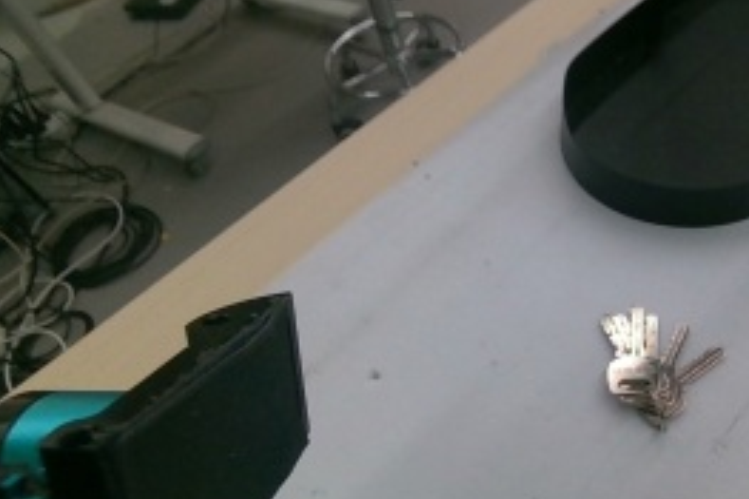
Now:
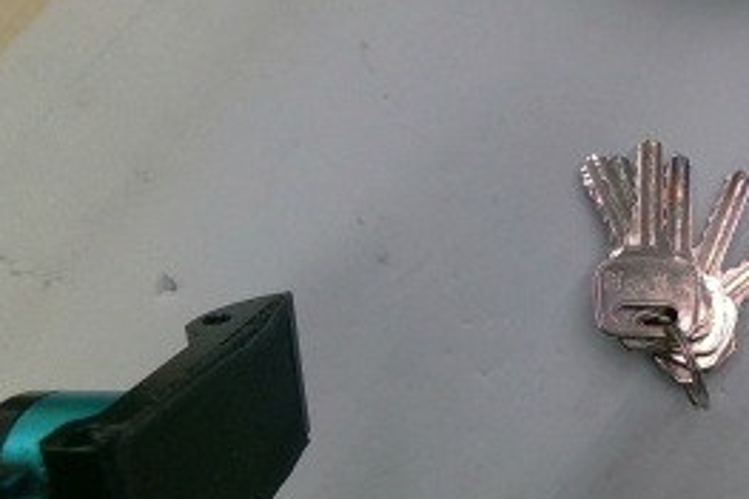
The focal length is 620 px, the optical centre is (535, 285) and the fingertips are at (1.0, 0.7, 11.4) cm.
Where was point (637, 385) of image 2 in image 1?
[630, 427]
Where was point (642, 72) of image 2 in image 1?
[632, 275]
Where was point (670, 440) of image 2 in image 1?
[650, 455]
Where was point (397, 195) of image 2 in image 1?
[502, 332]
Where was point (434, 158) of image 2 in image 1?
[522, 315]
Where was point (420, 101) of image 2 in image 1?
[516, 288]
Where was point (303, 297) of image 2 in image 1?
[449, 382]
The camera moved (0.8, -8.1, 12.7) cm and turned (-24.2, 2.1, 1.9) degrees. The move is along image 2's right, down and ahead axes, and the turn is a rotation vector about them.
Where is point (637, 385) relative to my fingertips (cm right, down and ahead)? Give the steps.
In image 1: (630, 427)
Lens distortion: small
With the camera's turn undone = (630, 427) rotated by (24.2, -2.1, -1.9) degrees = (606, 158)
Parallax in y = 158 - 385 = -227 px
Pixels from centre = 158 - 285 = -127 px
Depth = (focal length * move down - pixels from centre * move ahead) / parallax = (620 * (-8.1) - (-127) * 12.7) / (-227) = (-5022 - (-1612.9)) / (-227) = -3409.1 / (-227) = 15.0 cm
Right of the camera = (x - centre x) * depth / focal length = (637 - 535) * 15.0 / 620 = 2.5 cm
Down from the camera = (y - centre y) * depth / focal length = (385 - 285) * 15.0 / 620 = 2.4 cm
Offset = (right, down, depth) - fingertips = (2.5, 2.4, 15.0) - (1.0, 0.7, 11.4) = (1.5, 1.7, 3.6) cm
Is that point where the fingertips would close? no
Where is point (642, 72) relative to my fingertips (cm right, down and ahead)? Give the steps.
In image 1: (632, 275)
Lens distortion: small
With the camera's turn undone = (632, 275) rotated by (24.2, -2.1, -1.9) degrees = (612, -8)
Parallax in y = -8 - 72 = -80 px
Pixels from centre = -8 - 285 = -293 px
Depth = (focal length * move down - pixels from centre * move ahead) / parallax = (620 * (-8.1) - (-293) * 12.7) / (-80) = (-5022 - (-3721.1)) / (-80) = -1300.9 / (-80) = 16.3 cm
Right of the camera = (x - centre x) * depth / focal length = (642 - 535) * 16.3 / 620 = 2.8 cm
Down from the camera = (y - centre y) * depth / focal length = (72 - 285) * 16.3 / 620 = -5.6 cm
Offset = (right, down, depth) - fingertips = (2.8, -5.6, 16.3) - (1.0, 0.7, 11.4) = (1.8, -6.3, 4.9) cm
Is that point where the fingertips would close? no
